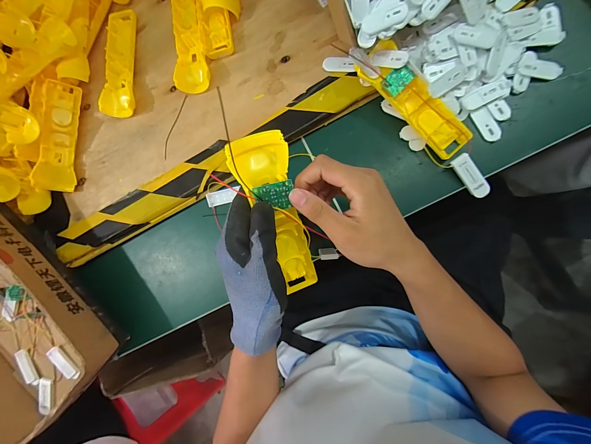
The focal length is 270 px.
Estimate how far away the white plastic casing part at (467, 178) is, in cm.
32.6
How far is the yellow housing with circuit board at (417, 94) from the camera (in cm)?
33.1
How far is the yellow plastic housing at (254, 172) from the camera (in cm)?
25.8
